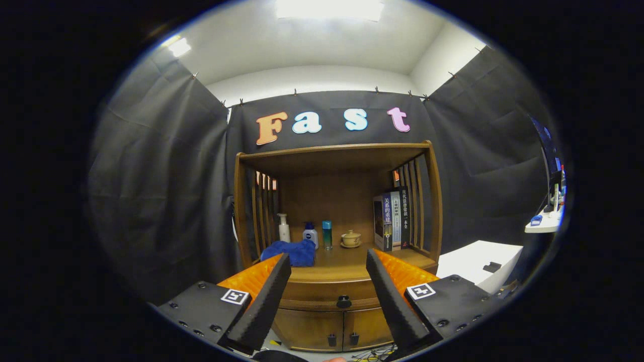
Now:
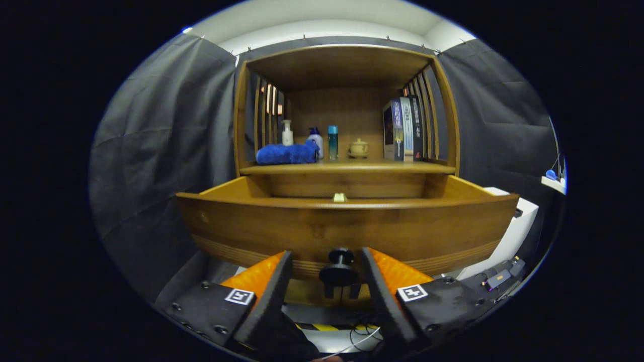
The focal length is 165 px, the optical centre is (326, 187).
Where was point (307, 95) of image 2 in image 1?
[300, 182]
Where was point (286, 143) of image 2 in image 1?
[283, 237]
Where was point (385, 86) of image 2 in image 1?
[376, 172]
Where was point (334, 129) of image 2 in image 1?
[328, 225]
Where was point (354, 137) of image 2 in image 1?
[346, 226]
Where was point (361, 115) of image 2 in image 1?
[352, 203]
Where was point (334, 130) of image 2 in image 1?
[328, 226]
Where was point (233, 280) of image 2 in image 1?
on the gripper
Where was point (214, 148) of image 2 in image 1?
[209, 218]
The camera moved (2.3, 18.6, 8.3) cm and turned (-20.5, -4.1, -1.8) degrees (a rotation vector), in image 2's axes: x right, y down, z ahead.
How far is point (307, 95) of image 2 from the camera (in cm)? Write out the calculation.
In image 1: (300, 182)
Lens distortion: too large to triangulate
Estimated depth ≈ 65.1 cm
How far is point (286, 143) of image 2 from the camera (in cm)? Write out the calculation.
In image 1: (283, 237)
Lens distortion: too large to triangulate
Estimated depth ≈ 63.2 cm
